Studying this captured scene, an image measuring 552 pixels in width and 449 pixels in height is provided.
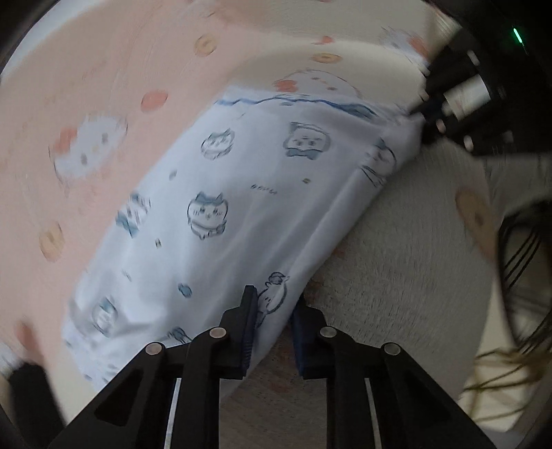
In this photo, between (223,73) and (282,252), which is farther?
(223,73)

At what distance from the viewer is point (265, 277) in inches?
4.36

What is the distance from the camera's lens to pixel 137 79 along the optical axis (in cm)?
31.0

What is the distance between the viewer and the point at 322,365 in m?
0.06

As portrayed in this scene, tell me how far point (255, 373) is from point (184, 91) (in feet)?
1.58

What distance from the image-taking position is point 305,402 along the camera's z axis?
8.4cm

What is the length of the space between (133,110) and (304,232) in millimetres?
465

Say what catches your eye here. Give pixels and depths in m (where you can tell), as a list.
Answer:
- wire rack (517, 252)
- white garment (220, 207): 0.135 m

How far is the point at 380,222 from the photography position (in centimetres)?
12.1

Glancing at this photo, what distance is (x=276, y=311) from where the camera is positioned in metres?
0.10

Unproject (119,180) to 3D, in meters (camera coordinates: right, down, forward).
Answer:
(-0.224, -0.079, 0.239)

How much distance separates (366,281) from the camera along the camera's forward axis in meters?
0.11

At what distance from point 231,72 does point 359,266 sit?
42.6 centimetres

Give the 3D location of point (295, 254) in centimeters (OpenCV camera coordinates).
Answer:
(1.1, 1.0, 11.2)

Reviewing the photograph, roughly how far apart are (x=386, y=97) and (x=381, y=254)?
19.0 centimetres

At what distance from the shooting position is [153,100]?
1.115ft

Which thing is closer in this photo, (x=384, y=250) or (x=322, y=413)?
(x=322, y=413)
